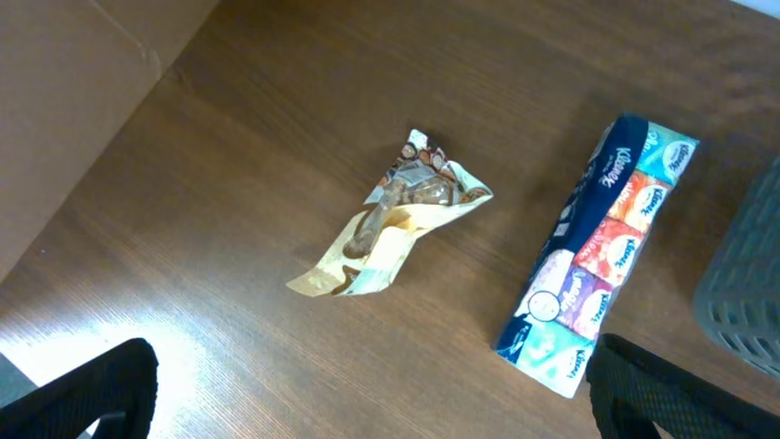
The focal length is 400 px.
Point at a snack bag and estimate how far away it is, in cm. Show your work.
Position in the image: (427, 193)
Edge pixels: (345, 295), (453, 161)
Size in the image = sqrt((453 - 345)**2 + (295 - 161)**2) = 172 px
Real size ~ 16.9 cm
Distance from the camera = focal length * real size / size in the image = 400 * 16.9 / 172 = 39.3 cm
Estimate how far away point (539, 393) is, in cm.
39.0
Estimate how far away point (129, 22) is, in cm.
44.9
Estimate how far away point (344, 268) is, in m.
0.407
